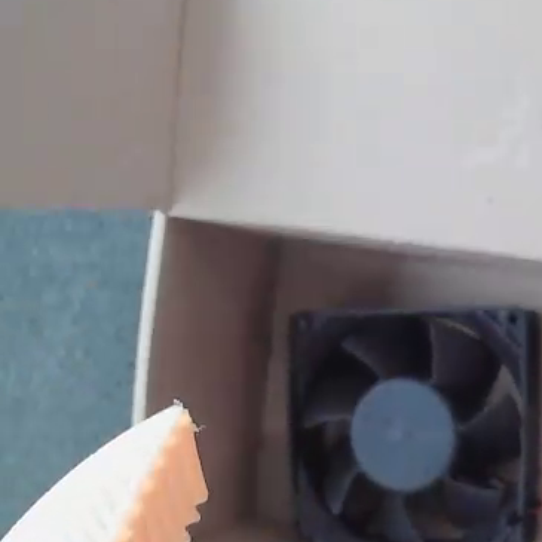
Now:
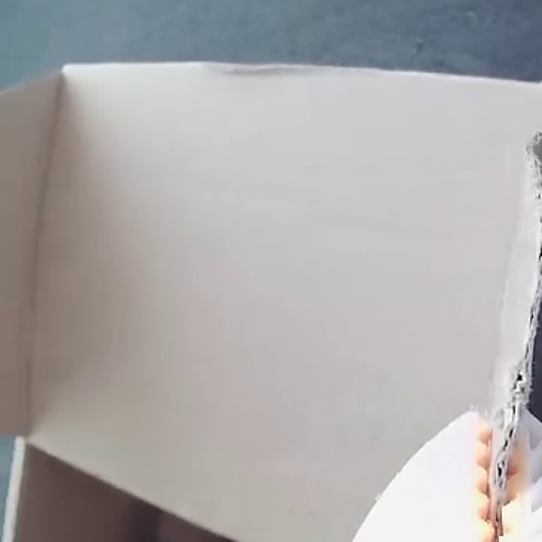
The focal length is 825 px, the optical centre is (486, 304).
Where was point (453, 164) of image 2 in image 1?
out of view
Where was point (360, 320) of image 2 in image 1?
[536, 41]
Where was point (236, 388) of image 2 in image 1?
[419, 113]
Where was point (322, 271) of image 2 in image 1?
[497, 7]
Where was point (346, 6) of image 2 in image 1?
out of view
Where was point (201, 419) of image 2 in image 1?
[383, 148]
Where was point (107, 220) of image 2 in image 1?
out of view
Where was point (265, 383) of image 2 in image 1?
[448, 105]
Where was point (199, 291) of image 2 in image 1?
[374, 38]
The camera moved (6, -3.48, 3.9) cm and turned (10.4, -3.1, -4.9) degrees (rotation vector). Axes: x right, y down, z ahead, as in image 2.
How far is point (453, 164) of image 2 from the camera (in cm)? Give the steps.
Match in image 1: out of view, so can't triangulate
Depth by eye ≈ 18.4 cm
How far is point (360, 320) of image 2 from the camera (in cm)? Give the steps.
Match in image 1: (536, 41)
Lens distortion: too large to triangulate
Depth by eye ≈ 19.0 cm
